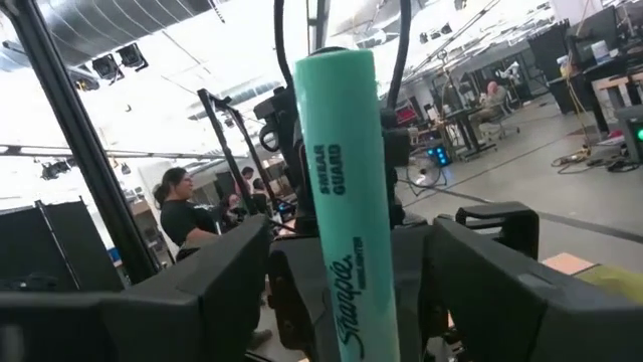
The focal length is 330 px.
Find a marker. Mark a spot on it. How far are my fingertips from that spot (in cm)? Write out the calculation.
Where the fingertips would meet: at (352, 234), depth: about 10.9 cm
Marker: at (343, 201), depth: about 8.6 cm
Ahead = object depth - fingertip depth = 8.6 - 10.9 = -2.3 cm
Right of the fingertips: about -0.5 cm
Down from the fingertips: about -1.3 cm
Total distance = sqrt(ahead^2 + right^2 + down^2) = sqrt((-2.3)^2 + (-0.5)^2 + (-1.3)^2) = 2.7 cm
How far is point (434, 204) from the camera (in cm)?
428.9
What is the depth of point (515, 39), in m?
5.040
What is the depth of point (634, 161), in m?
3.154
